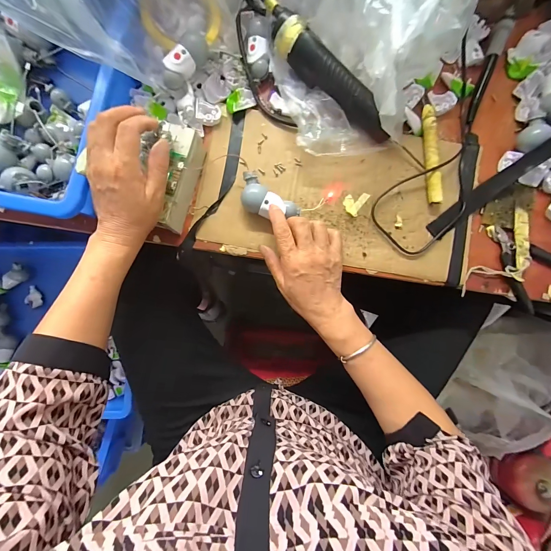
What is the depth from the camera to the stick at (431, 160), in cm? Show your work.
Edges: (427, 104), (435, 204)
Physical size across the line of sight ≈ 13.2 cm
Apparent size = √((435 − 427)² + (204 − 104)²) = 100 px
Focal length ≈ 280 px
Distance from the camera = focal length × physical size ÷ apparent size = 280 × 13.2 ÷ 100 = 37.0 cm
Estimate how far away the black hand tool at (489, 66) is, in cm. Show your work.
Edges: (511, 15), (465, 125)
Physical size across the line of sight ≈ 16.0 cm
Apparent size = √((511 − 465)² + (125 − 15)²) = 119 px
Distance from the camera = focal length × physical size ÷ apparent size = 280 × 16.0 ÷ 119 = 37.6 cm
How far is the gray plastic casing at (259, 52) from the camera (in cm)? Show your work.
Edges: (258, 15), (257, 80)
Physical size across the line of sight ≈ 8.7 cm
Apparent size = √((258 − 257)² + (80 − 15)²) = 65 px
Distance from the camera = focal length × physical size ÷ apparent size = 280 × 8.7 ÷ 65 = 37.5 cm
